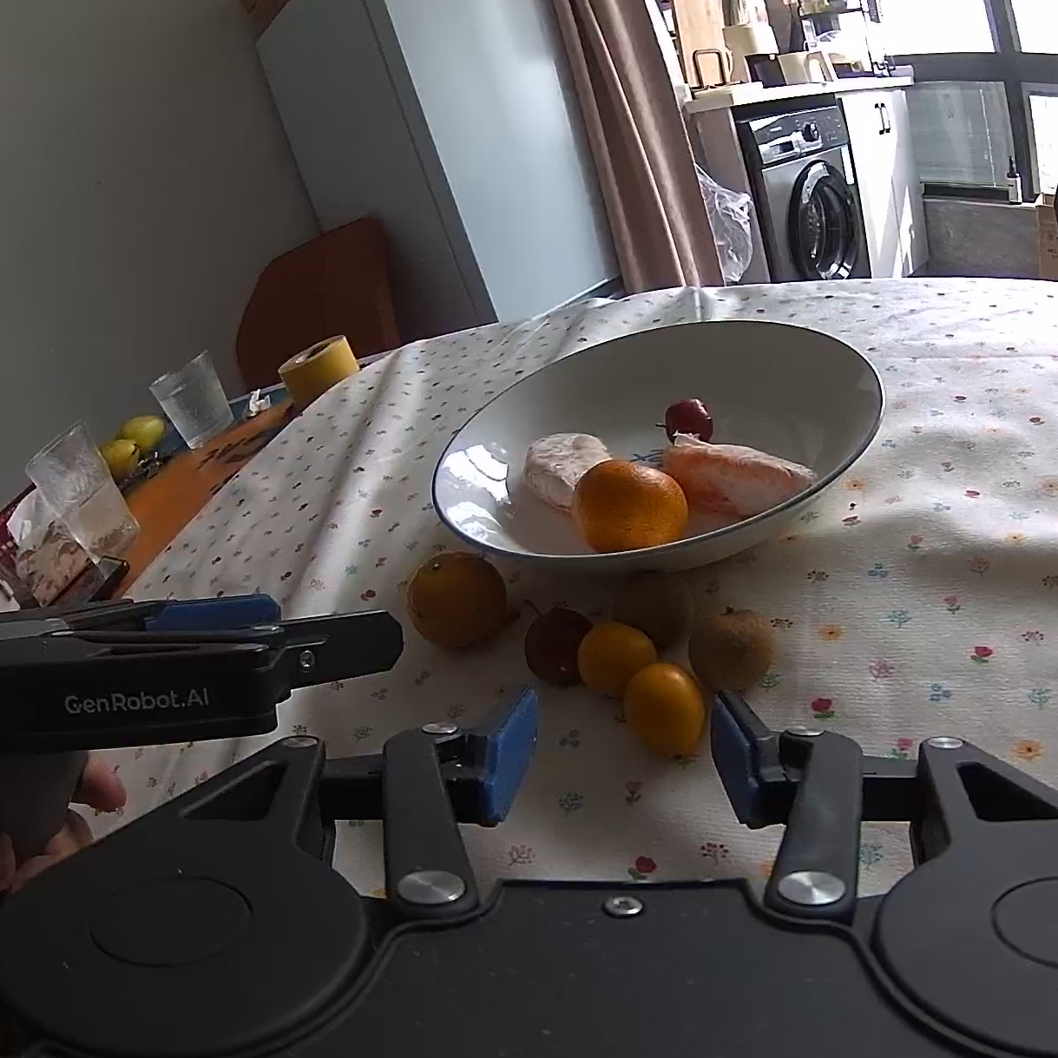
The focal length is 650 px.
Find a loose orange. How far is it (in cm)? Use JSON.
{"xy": [457, 601], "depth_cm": 23.8}
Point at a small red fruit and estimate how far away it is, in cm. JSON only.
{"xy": [689, 418], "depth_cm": 29.8}
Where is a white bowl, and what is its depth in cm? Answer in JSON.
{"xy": [857, 364], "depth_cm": 27.5}
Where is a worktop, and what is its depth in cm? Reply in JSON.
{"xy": [1039, 460], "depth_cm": 24.1}
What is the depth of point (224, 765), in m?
0.227
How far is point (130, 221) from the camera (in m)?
0.910
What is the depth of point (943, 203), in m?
2.161
